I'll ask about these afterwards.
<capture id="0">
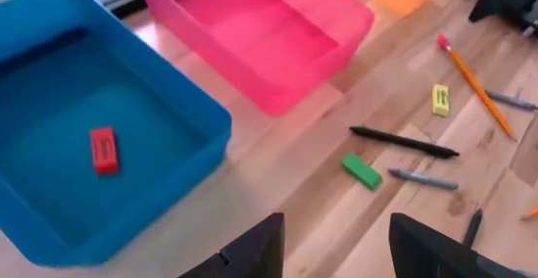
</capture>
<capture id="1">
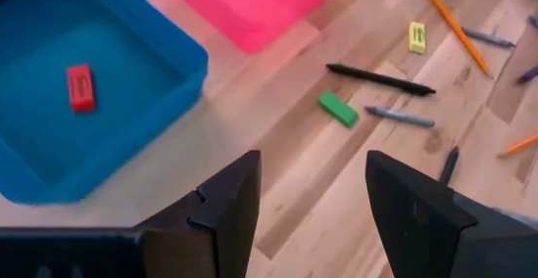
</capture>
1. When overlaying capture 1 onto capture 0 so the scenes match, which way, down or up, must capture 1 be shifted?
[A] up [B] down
[B] down
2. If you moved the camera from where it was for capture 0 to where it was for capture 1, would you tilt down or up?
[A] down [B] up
[A] down
